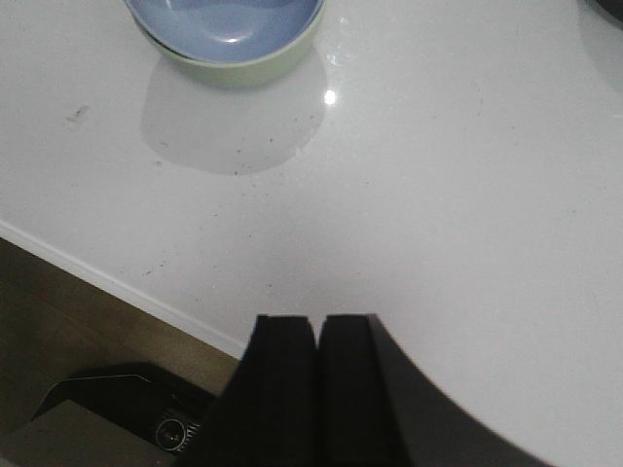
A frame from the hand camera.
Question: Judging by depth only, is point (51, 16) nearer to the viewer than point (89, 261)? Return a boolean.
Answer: False

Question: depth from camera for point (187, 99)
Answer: 360 millimeters.

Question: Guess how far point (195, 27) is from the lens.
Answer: 373 millimeters.

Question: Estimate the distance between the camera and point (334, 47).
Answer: 373 millimeters.

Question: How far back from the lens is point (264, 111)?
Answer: 356 millimeters.

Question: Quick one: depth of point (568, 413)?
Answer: 286 millimeters.

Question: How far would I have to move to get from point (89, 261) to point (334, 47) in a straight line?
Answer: 237 millimeters.

